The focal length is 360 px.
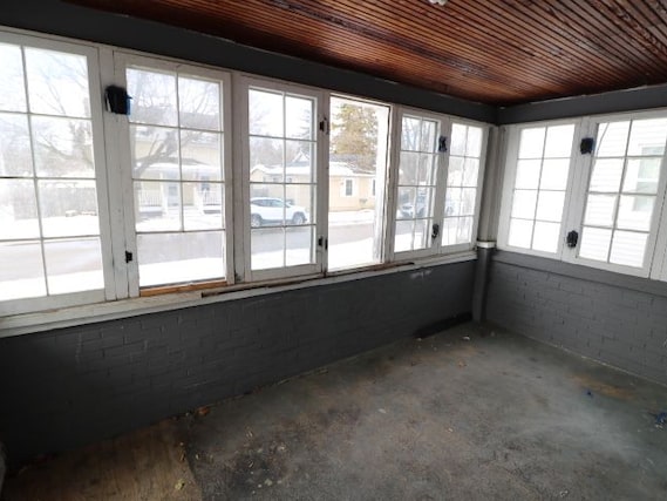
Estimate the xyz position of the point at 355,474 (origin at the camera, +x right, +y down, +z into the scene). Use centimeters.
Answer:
(13, 131, 211)

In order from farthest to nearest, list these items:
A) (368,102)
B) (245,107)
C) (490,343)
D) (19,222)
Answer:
(490,343) → (368,102) → (245,107) → (19,222)

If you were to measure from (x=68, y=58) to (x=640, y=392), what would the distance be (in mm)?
4691

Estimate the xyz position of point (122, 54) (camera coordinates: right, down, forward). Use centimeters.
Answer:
(-119, -111, 206)

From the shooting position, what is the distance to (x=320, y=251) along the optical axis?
3.05 meters

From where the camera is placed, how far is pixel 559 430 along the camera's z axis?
2.52 m

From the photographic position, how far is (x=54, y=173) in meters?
1.98

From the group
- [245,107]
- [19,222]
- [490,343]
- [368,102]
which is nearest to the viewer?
[19,222]

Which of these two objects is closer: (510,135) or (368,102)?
(368,102)

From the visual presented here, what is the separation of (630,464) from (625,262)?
1.82 meters

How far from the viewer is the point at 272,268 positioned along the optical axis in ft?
9.19

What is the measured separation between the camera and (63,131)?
1.98 meters

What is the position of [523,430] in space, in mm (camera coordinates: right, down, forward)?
(1330, 1255, 2514)

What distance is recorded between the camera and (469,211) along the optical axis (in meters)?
4.20

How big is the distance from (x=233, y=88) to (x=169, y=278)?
1341 millimetres

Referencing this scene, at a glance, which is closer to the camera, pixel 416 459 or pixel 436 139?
pixel 416 459

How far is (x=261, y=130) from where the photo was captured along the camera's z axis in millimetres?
2602

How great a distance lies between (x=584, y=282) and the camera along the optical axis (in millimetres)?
3563

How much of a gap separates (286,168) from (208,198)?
635mm

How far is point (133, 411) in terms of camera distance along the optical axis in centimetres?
238

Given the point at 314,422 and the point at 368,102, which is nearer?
the point at 314,422

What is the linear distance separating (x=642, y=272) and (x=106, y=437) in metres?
4.39

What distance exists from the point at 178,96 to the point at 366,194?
6.14m
